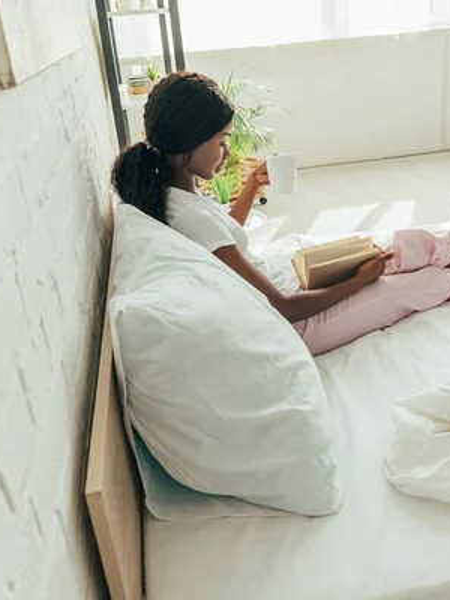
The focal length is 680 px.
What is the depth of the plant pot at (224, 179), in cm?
315.8
